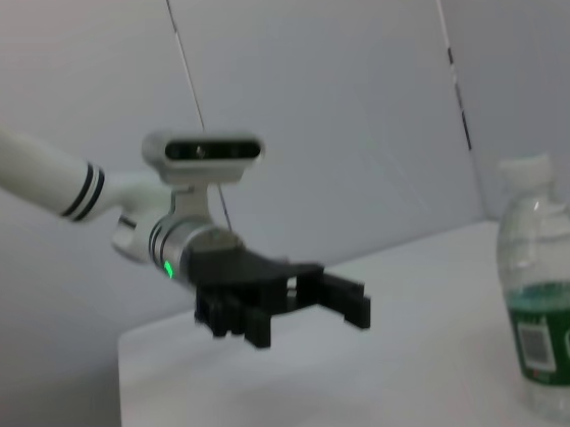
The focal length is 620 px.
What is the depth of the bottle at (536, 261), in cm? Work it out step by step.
Actual span ~ 17.5 cm
Opposite edges: (536, 155), (536, 413)
Span in the image = 413 - 155 = 258 px
Depth = focal length * actual span / span in the image = 620 * 17.5 / 258 = 42.1 cm
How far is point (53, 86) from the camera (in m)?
0.834
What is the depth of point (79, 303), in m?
0.867
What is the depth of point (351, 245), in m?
0.954
